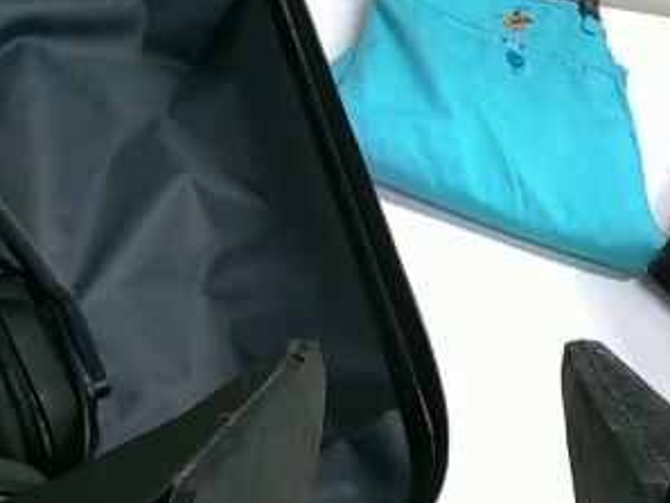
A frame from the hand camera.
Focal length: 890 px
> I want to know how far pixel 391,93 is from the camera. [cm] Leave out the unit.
61.8
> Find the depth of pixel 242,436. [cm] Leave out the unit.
10.2
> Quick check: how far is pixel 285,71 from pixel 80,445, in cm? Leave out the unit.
24.4
